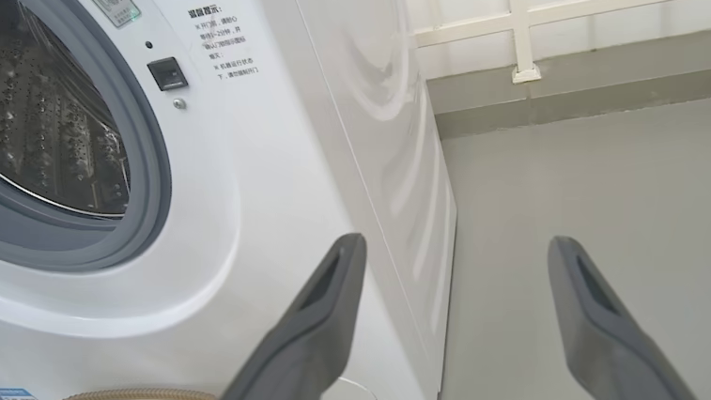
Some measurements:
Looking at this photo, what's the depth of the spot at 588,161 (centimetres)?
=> 87.0 cm
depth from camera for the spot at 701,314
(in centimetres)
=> 52.9 cm
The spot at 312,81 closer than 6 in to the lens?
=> no
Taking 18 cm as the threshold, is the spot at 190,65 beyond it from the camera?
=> yes
